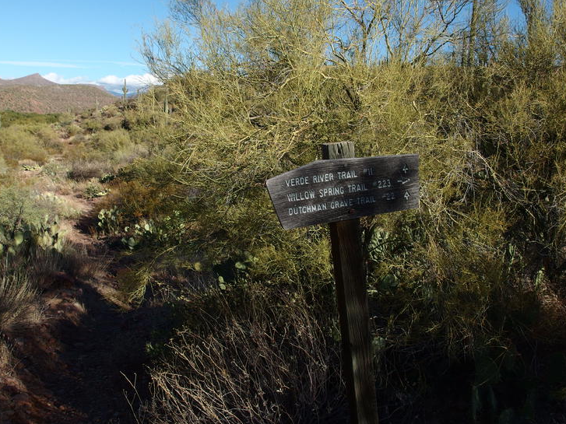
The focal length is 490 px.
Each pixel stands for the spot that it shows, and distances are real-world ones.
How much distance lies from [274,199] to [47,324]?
542cm

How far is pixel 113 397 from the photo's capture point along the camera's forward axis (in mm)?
5198

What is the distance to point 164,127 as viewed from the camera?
713 cm

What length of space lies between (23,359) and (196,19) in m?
4.98

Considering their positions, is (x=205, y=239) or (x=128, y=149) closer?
(x=205, y=239)

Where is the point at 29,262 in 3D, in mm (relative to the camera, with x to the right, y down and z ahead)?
(-4129, 824, 7946)

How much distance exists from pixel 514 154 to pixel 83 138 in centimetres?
3136

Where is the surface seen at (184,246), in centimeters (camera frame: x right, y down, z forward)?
(-107, 37, 529)

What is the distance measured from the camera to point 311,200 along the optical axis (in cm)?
236

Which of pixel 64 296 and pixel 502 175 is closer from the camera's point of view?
pixel 502 175

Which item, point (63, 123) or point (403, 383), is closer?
point (403, 383)

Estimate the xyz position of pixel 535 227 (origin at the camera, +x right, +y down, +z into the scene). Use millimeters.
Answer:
(2712, 168, 5197)

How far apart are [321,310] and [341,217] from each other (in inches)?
83.7

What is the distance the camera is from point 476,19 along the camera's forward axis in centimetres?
608

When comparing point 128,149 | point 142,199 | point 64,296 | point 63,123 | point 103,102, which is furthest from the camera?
point 103,102

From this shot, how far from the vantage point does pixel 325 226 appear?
464cm

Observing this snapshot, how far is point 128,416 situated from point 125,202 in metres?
8.24

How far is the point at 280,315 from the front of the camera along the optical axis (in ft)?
12.6

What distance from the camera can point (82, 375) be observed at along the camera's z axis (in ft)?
18.5

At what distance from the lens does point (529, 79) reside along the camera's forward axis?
18.1 feet

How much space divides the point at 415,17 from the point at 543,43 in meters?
1.47

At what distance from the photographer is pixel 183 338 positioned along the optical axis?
4244 mm

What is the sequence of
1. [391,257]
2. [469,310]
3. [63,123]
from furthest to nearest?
1. [63,123]
2. [391,257]
3. [469,310]
